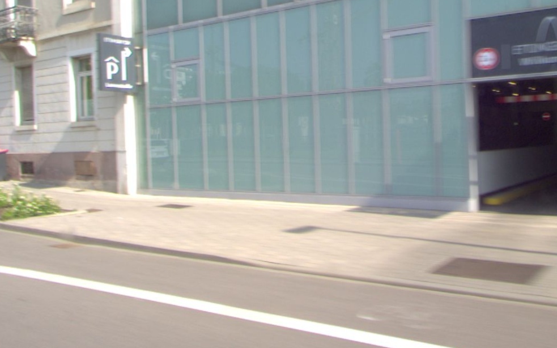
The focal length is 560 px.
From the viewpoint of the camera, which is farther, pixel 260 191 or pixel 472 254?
pixel 260 191

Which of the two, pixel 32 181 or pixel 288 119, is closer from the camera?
pixel 288 119

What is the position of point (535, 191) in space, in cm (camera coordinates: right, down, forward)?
(684, 47, 1415)

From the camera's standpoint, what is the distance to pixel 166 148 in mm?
16346

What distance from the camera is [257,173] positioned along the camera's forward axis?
1418cm

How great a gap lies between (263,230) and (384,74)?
421 cm

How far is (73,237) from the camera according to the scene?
1057cm

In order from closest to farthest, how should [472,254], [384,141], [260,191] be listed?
[472,254], [384,141], [260,191]

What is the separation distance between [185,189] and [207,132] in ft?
5.65

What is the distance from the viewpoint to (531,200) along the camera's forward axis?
41.1 ft

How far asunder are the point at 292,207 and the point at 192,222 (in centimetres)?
257

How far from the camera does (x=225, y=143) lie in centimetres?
1483

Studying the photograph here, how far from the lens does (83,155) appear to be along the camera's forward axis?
18.5m

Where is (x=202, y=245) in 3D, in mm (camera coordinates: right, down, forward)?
(-1183, 1095, 9150)

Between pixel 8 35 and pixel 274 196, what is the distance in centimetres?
1175

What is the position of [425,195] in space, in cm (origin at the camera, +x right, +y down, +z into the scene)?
(307, 43, 1129)

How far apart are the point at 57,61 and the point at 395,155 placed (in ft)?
41.5

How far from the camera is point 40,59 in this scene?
780 inches

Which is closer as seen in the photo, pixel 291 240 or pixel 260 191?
pixel 291 240

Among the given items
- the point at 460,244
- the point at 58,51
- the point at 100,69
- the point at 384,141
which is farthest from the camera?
the point at 58,51

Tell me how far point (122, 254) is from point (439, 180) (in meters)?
6.12

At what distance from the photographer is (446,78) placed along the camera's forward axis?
1085 centimetres

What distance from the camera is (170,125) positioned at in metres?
16.2
